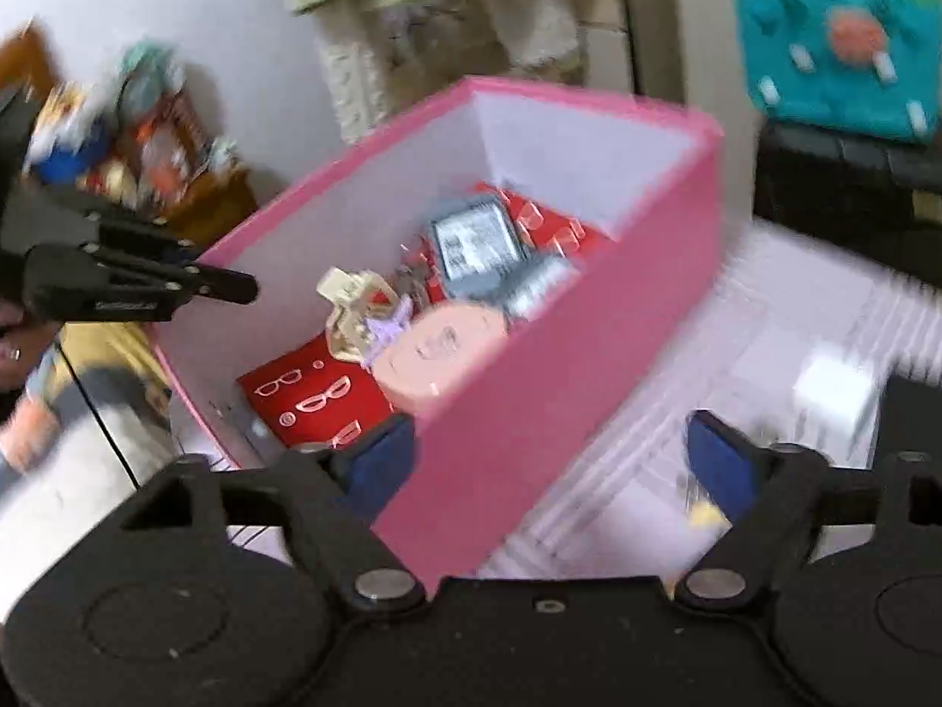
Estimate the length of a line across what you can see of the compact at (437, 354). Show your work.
Real size ≈ 7.5 cm
Edges: (387, 397), (492, 307)
Size in pixels = sqrt((492 - 387)^2 + (397 - 307)^2) = 138 px
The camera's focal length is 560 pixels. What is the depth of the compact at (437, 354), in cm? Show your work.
Distance from the camera = focal length * real size / size in pixels = 560 * 7.5 / 138 = 30.4 cm
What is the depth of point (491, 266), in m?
0.368
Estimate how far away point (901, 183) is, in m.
0.658
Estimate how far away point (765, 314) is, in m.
0.331
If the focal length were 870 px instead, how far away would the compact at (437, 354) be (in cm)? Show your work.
Distance from the camera = focal length * real size / size in pixels = 870 * 7.5 / 138 = 47.3 cm
